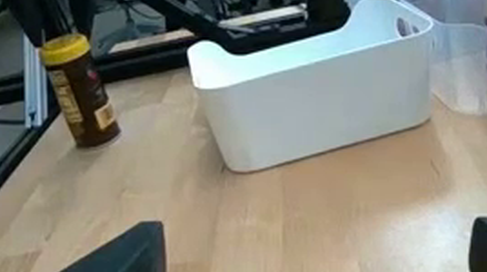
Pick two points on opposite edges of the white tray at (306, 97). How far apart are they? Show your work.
Real size ≈ 18.1 cm
Edges: (205, 112), (428, 52)
Size in the image = √((428 − 205)² + (112 − 52)²) = 231 px
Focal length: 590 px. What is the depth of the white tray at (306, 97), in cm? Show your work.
Depth = focal length × real size ÷ size in the image = 590 × 18.1 ÷ 231 = 46.2 cm
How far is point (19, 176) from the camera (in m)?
0.600
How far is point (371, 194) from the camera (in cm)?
42.2
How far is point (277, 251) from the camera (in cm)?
39.0
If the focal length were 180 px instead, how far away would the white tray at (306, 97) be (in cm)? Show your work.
Depth = focal length × real size ÷ size in the image = 180 × 18.1 ÷ 231 = 14.1 cm
